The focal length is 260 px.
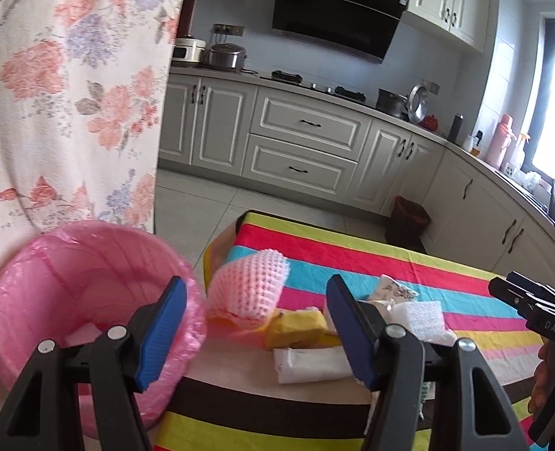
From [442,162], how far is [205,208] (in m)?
1.629

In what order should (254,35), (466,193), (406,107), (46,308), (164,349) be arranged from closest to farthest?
(164,349), (46,308), (466,193), (406,107), (254,35)

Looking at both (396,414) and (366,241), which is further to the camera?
(366,241)

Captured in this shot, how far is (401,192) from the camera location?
67.84 inches

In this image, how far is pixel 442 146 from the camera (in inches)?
58.86

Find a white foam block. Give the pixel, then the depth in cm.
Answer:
(420, 317), 28.1 cm

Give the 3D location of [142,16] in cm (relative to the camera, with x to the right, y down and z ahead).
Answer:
(-22.0, -35.2, 29.3)

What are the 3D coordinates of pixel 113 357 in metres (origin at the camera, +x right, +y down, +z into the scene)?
(-0.048, 0.040, 0.060)

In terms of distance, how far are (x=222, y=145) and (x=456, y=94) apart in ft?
6.498

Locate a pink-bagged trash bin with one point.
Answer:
(88, 302)

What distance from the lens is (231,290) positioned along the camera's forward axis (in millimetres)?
281

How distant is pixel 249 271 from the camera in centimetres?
29.1

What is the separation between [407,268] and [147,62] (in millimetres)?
648

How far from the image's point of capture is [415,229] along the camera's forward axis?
156.8 cm

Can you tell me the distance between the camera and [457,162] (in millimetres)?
1353

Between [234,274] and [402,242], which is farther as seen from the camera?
[402,242]

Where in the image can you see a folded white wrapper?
(310, 362)

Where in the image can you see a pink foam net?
(252, 286)

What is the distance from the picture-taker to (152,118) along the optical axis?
46.8 cm

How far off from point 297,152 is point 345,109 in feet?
1.389

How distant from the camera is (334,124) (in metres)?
1.541

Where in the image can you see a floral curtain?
(23, 105)

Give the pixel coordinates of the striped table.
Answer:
(343, 442)
